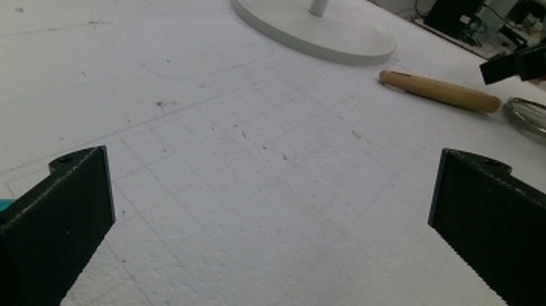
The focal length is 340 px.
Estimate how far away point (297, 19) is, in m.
0.395
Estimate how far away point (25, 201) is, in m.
0.063
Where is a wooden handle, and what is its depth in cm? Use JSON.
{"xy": [447, 93], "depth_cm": 34.3}
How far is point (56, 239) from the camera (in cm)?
6.9
